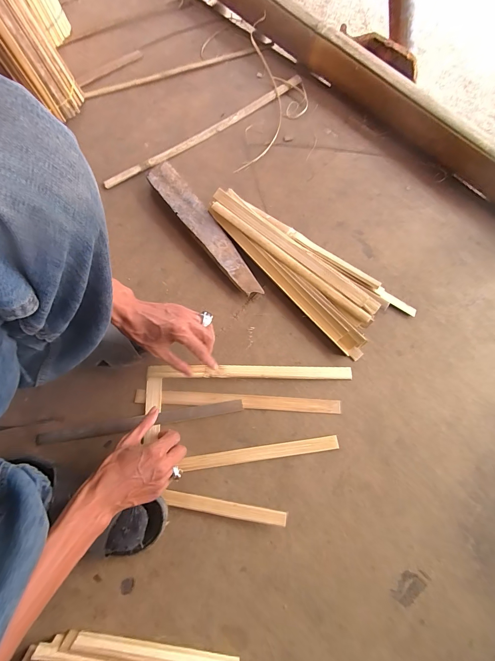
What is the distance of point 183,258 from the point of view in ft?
1.838

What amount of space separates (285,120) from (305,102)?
53 millimetres

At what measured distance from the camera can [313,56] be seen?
640 millimetres

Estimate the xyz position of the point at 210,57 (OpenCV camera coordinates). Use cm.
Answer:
(-8.7, -63.4, 68.9)

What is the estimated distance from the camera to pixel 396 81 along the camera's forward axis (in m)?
0.573

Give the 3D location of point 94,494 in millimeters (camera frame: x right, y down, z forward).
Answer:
(-183, 197, 355)

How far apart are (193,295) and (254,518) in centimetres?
37.8

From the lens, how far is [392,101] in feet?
1.924

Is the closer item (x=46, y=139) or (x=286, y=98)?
(x=46, y=139)

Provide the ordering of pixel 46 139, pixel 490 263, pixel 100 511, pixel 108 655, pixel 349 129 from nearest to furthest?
pixel 46 139
pixel 100 511
pixel 108 655
pixel 490 263
pixel 349 129

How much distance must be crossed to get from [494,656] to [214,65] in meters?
1.179

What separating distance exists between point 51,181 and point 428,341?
0.564 m

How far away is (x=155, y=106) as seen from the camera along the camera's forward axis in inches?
25.87

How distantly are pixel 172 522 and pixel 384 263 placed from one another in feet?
1.874

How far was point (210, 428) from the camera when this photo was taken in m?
0.487

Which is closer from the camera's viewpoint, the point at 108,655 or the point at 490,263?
the point at 108,655

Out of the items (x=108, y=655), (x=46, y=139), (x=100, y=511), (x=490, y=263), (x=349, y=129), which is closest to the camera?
(x=46, y=139)

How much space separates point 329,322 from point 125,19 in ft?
2.900

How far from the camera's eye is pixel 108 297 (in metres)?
0.289

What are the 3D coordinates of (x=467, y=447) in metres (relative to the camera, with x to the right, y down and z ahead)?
(0.352, 0.187, 0.474)

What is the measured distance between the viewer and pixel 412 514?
0.454m

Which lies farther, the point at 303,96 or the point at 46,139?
the point at 303,96

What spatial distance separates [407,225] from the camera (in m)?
0.574
